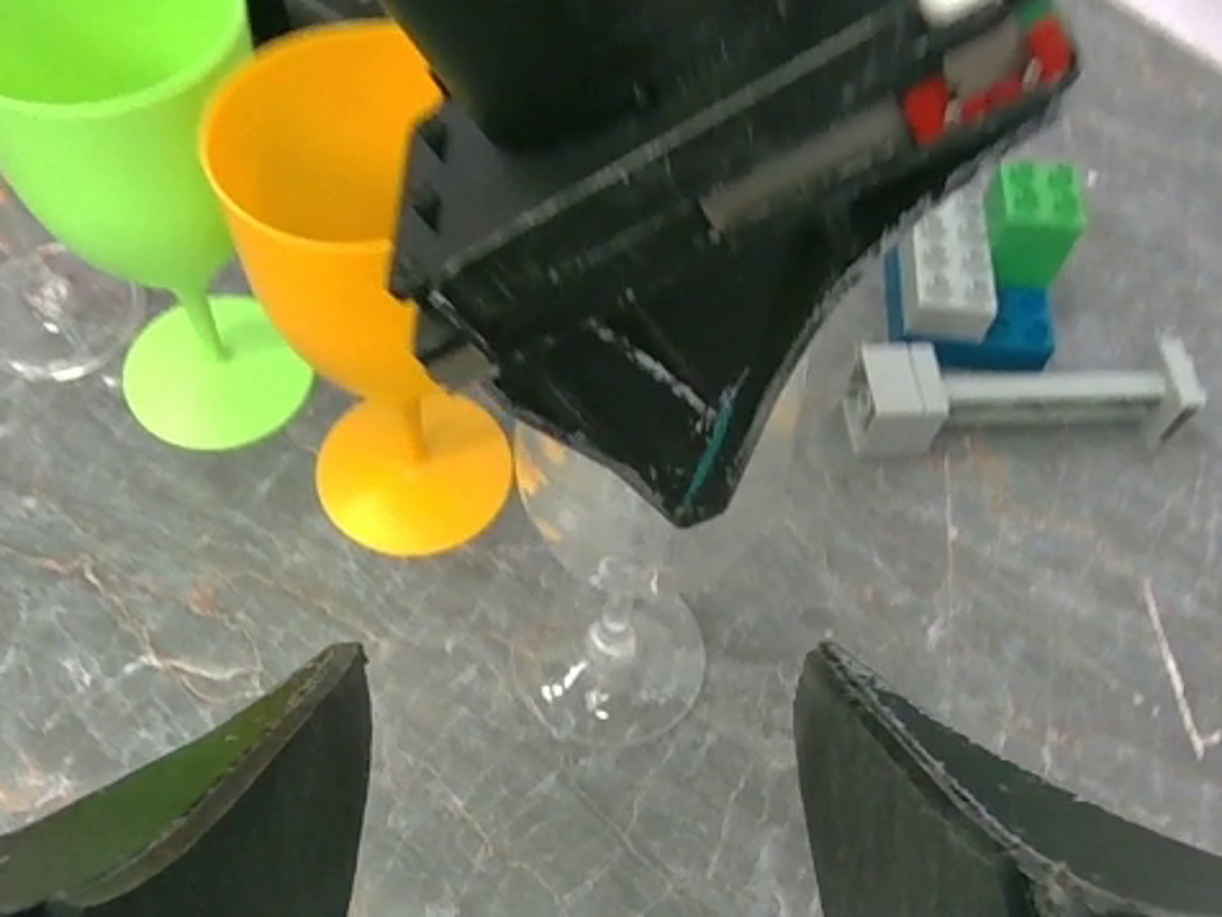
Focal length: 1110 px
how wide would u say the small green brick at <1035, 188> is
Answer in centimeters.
3.6 centimetres
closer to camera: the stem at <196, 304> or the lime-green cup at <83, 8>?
the lime-green cup
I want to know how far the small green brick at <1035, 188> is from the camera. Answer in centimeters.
44.3 centimetres
